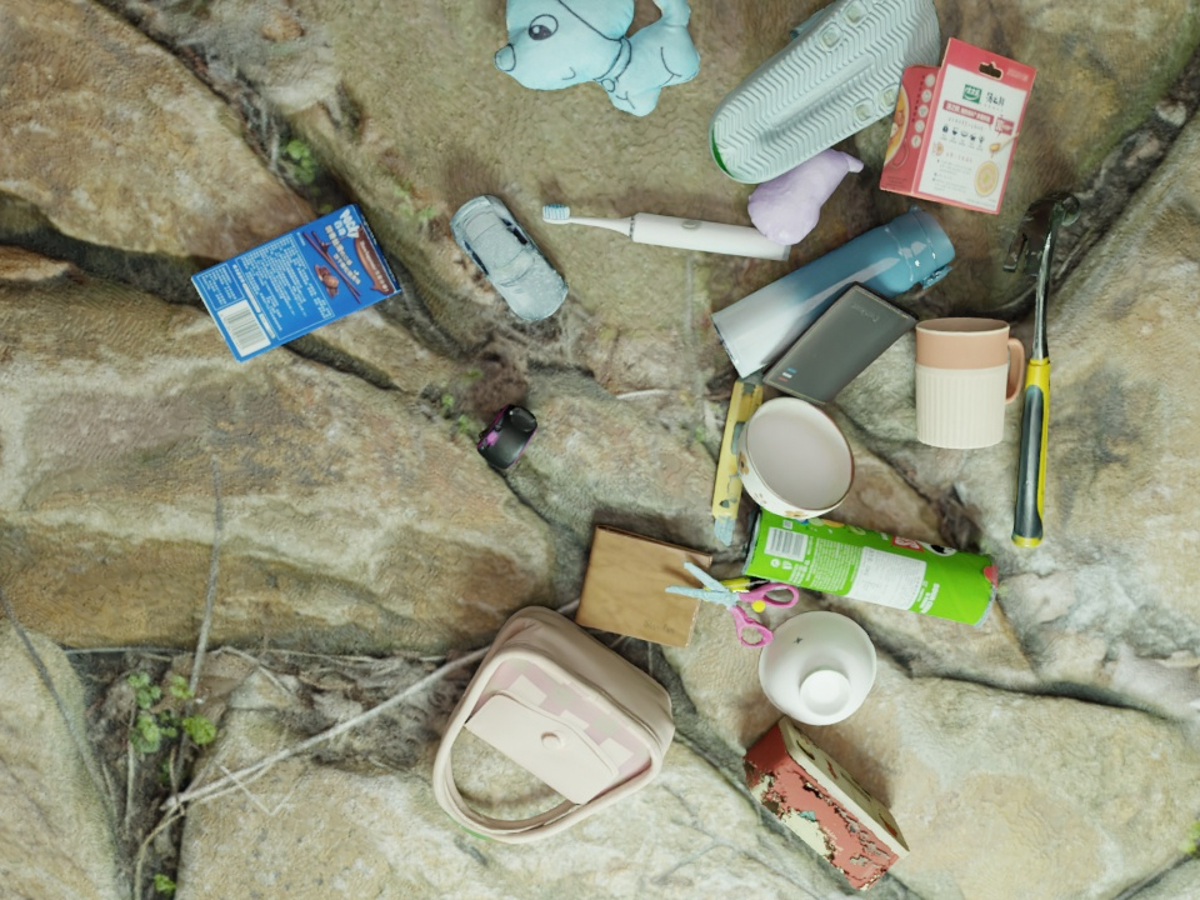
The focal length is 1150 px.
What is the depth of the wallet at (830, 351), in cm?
101.5
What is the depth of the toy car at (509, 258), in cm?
101.2
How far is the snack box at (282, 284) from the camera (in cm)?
101.0
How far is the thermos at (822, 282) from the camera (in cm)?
102.0
